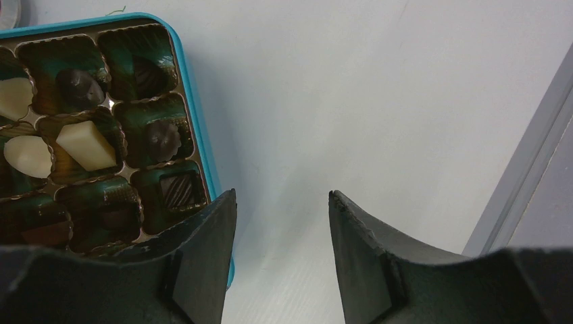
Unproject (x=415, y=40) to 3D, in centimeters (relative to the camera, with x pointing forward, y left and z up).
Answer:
(26.6, -12.0, 11.3)

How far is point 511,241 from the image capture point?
300 mm

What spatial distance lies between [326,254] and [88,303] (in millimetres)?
227

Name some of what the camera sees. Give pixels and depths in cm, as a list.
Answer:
- white table [378, 94]: 26.0 cm

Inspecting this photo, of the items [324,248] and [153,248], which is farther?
[324,248]

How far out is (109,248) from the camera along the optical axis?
0.18m

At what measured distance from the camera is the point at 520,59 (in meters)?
0.29

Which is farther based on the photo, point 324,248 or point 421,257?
point 324,248

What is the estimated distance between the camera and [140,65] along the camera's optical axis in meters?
0.19

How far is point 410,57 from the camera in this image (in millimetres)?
265

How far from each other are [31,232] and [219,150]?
12.9 cm

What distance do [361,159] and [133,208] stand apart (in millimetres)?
182

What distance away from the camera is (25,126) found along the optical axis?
0.591ft

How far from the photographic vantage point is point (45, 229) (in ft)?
0.58

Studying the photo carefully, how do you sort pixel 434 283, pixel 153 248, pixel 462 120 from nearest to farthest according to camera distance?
1. pixel 434 283
2. pixel 153 248
3. pixel 462 120

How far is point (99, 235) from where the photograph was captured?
185mm

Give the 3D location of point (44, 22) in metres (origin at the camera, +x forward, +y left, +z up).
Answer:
(0.211, 0.175, 0.103)

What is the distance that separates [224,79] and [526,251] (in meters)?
0.23
